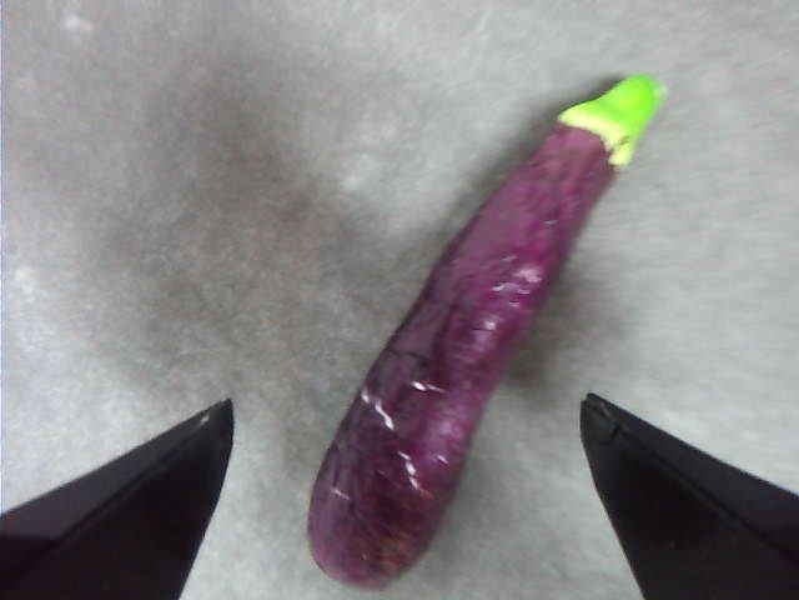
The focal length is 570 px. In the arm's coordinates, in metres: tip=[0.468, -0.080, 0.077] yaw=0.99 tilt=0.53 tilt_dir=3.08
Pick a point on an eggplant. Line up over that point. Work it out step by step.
Eggplant: pixel (470, 343)
Spot straight below the gripper: (437, 405)
Offset right in the image ≈ 0.009 m
Offset up in the image ≈ 0.018 m
Image right, in the arm's axes = (cos(yaw), sin(yaw)) = (cos(0.99), sin(0.99)) = (0.549, 0.836)
Image up, in the arm's axes = (-sin(yaw), cos(yaw)) = (-0.836, 0.549)
Move = offset right × image right + offset up × image up = 0.009 × (0.549, 0.836) + 0.018 × (-0.836, 0.549) = (-0.010, 0.017) m
New position = tip + move = (0.468, -0.080) + (-0.010, 0.017) = (0.458, -0.063) m
Distance to move = √((-0.010)² + 0.017²) = 0.01972 m
Already lined up (within 0.02 m)? 0.01972 < 0.02, so yes
